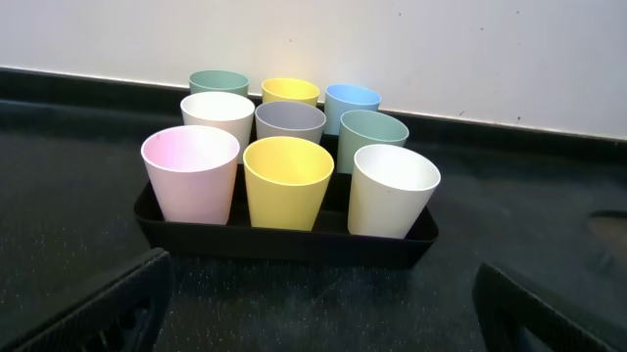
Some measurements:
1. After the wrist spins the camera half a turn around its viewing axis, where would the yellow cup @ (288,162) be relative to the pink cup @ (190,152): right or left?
left
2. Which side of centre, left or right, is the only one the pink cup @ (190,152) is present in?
left
